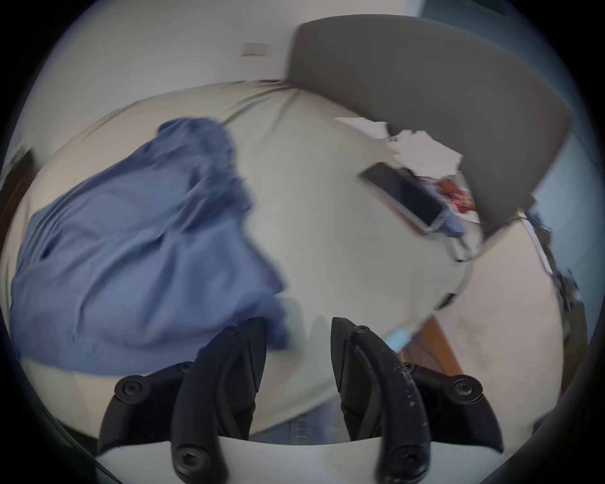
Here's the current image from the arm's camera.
Measure the surface at (368, 353) to the surface at (189, 172), straight line.
=> About 13.9in apart.
How far is the surface at (208, 272) located from the surface at (213, 256)?
=> It comes to 0.9in.
Would the surface at (202, 323) be farther from the viewpoint than the surface at (213, 256)?
=> no
Depth check: is the surface at (368, 353) in front of the surface at (189, 172) from the camera's point of view?
=> yes
What's the depth of the surface at (208, 272) in this frame?
=> The depth is 7.5in.
how far the surface at (414, 244) from the surface at (241, 266)
=> The distance is about 9.2in.
What's the depth of the surface at (414, 244) in this frame?
=> Depth: 8.9in.
Report the depth value at the surface at (241, 266).
=> 7.8in, roughly.
